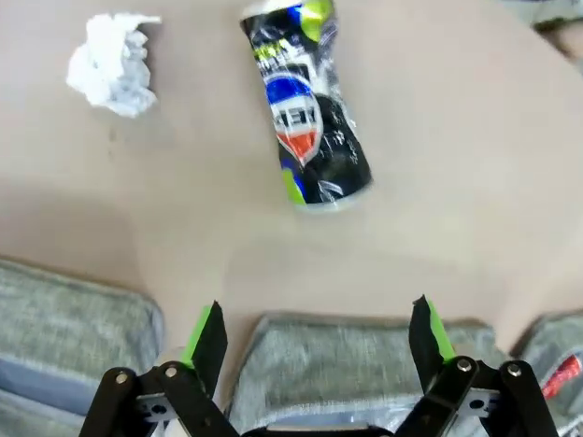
**Question:** What is the direct line distance between the can near (308, 105) and point (173, 244)? Use a full sentence.
**Answer:** The segment joining the can near (308, 105) and point (173, 244) has a length of 0.134 m.

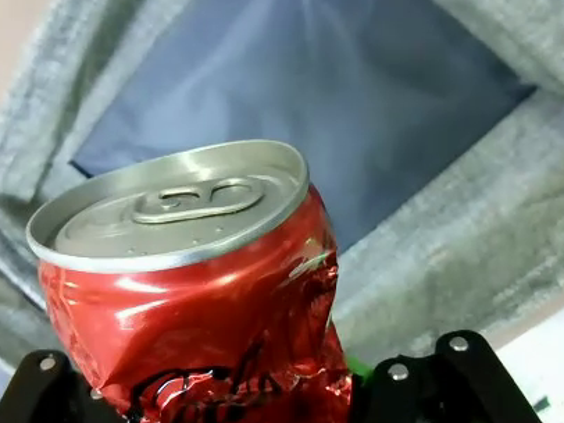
**Question:** What is the direct line distance between the red can near (199, 327) and point (210, 337)? Use a full sentence.
**Answer:** The segment joining the red can near (199, 327) and point (210, 337) has a length of 0.003 m.

